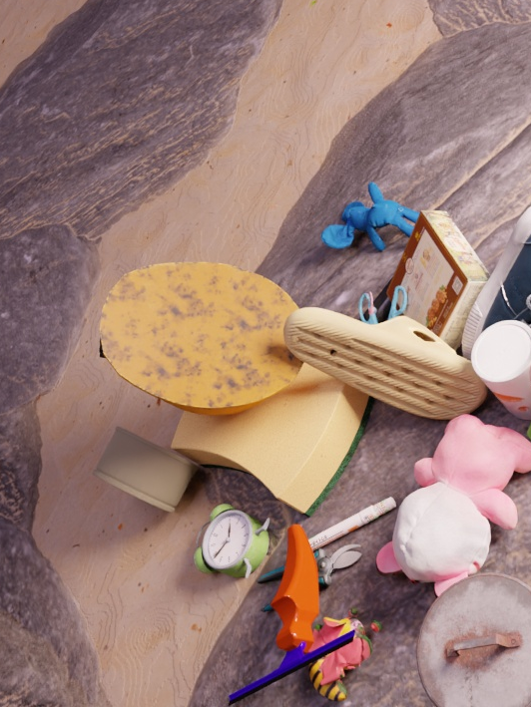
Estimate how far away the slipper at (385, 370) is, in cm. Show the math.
Opposite edges: (295, 311), (482, 404)
Actual size across the view ≈ 26.0 cm
Size in the image = √((482 − 295)² + (404 − 311)²) = 209 px
Focal length ≈ 920 px
Distance = focal length × actual size ÷ size in the image = 920 × 26.0 ÷ 209 = 114.4 cm
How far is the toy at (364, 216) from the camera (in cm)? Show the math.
Opposite edges: (378, 186), (324, 244)
Actual size across the view ≈ 11.5 cm
Size in the image = √((378 − 324)² + (244 − 186)²) = 79 px
Distance = focal length × actual size ÷ size in the image = 920 × 11.5 ÷ 79 = 133.9 cm
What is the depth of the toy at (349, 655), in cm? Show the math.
Opposite edges: (357, 609), (314, 687)
Actual size across the view ≈ 10.2 cm
Size in the image = √((357 − 314)² + (687 − 609)²) = 89 px
Distance = focal length × actual size ÷ size in the image = 920 × 10.2 ÷ 89 = 105.4 cm
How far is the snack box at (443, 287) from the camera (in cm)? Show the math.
Opposite edges: (453, 219), (409, 317)
Actual size across the view ≈ 13.8 cm
Size in the image = √((453 − 409)² + (317 − 219)²) = 107 px
Distance = focal length × actual size ÷ size in the image = 920 × 13.8 ÷ 107 = 118.7 cm
